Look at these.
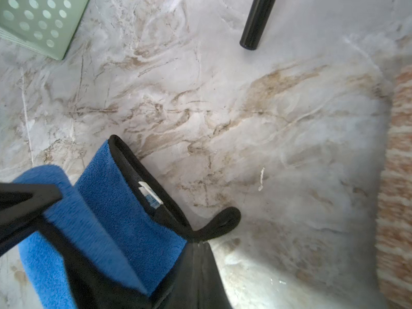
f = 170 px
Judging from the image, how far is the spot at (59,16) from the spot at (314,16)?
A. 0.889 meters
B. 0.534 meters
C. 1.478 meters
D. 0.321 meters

D

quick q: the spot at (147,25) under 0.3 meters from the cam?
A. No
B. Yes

B

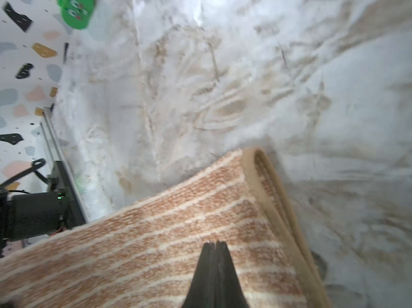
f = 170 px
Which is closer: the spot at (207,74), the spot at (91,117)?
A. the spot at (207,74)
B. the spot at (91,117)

A

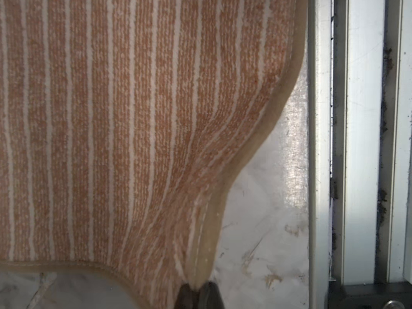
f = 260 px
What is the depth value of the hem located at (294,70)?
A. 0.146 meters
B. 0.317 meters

A

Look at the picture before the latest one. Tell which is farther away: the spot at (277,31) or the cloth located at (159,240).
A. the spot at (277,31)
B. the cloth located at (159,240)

B

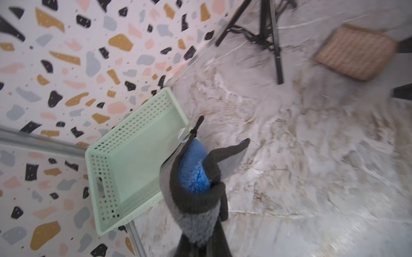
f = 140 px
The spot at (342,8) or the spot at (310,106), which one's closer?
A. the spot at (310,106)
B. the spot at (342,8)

A

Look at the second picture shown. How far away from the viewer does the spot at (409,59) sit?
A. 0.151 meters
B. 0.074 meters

B

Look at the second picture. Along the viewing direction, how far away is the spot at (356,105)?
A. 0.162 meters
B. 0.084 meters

B

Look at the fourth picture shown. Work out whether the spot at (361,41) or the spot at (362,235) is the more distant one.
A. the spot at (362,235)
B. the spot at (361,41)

B

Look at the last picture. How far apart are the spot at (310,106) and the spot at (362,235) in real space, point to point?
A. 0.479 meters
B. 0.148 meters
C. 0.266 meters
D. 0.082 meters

C

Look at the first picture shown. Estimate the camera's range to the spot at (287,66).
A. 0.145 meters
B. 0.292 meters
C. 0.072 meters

A

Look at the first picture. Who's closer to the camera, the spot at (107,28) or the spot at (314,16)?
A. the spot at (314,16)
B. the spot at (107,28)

A

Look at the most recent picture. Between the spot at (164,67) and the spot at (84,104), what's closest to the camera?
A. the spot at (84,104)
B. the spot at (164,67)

A

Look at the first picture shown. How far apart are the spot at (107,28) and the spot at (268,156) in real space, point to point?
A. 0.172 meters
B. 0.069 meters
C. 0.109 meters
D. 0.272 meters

D

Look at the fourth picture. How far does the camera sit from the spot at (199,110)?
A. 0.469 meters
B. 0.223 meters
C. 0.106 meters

A

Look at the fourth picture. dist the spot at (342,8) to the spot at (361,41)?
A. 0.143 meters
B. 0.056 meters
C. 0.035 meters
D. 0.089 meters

A

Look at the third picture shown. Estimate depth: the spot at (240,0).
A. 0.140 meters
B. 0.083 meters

A

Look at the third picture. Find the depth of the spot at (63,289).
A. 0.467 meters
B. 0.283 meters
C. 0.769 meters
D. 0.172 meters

D

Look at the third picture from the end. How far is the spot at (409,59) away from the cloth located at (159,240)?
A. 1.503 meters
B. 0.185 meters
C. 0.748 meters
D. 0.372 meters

B

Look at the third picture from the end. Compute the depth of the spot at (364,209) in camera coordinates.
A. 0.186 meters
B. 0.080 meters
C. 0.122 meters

B

